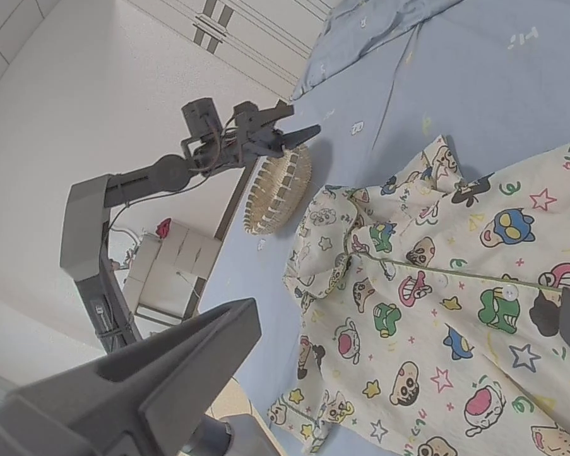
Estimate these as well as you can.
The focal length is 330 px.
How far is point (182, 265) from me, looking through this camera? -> Close to 353.0 cm.
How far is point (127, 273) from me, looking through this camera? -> Close to 332.3 cm.
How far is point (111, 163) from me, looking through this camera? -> Close to 324.6 cm.
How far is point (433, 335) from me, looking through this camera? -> Close to 32.2 cm.
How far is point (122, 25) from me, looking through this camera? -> Close to 247.6 cm.
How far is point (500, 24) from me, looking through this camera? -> Close to 36.0 cm.
